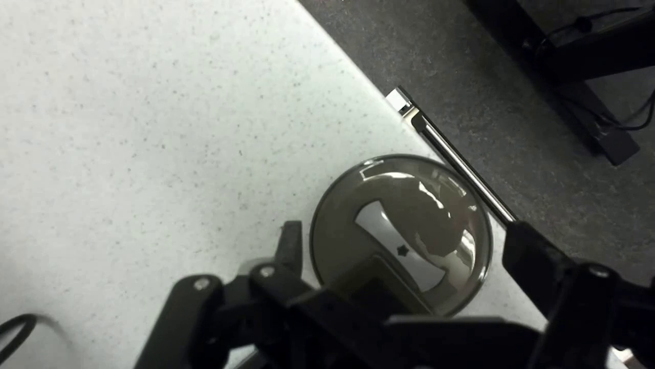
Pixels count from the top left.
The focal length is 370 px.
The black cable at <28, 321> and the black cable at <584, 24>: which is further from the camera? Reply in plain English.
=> The black cable at <584, 24> is farther.
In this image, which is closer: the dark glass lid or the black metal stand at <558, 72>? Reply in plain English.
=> That's the dark glass lid.
